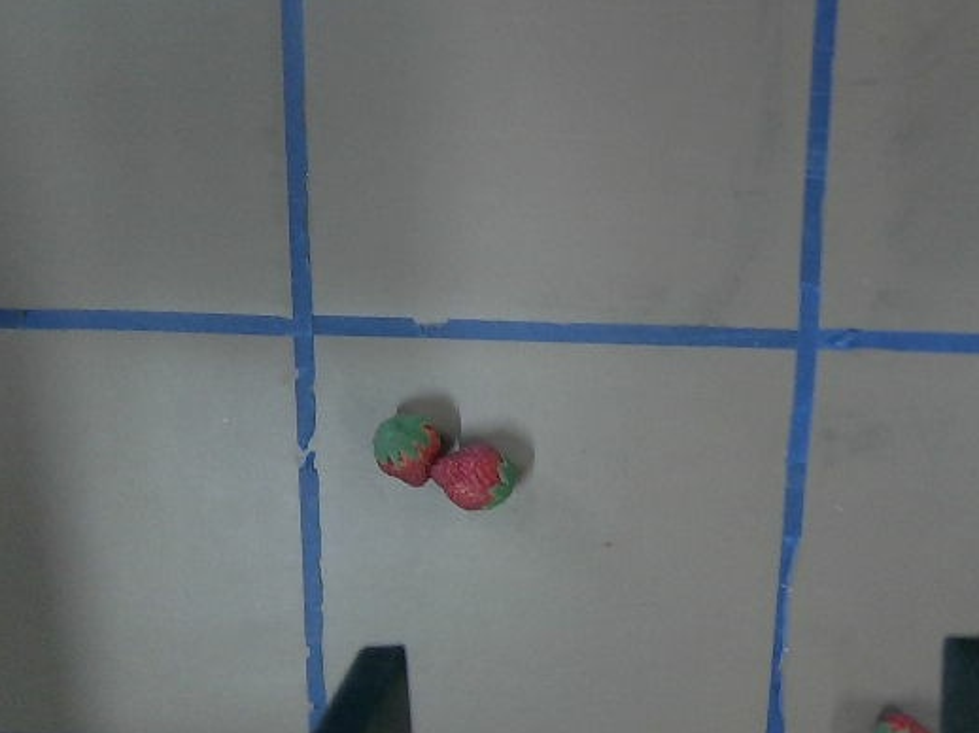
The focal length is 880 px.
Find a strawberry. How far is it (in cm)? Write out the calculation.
Location: (477, 475)
Endpoints: (453, 454), (501, 502)
Span in the image = sqrt((501 - 453)^2 + (502 - 454)^2) = 68 px
Real span: about 3.2 cm
Depth = focal length * real span / span in the image = 880 * 3.2 / 68 = 41.4 cm
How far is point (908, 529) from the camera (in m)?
0.440
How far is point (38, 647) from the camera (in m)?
0.461
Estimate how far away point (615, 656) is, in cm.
45.6
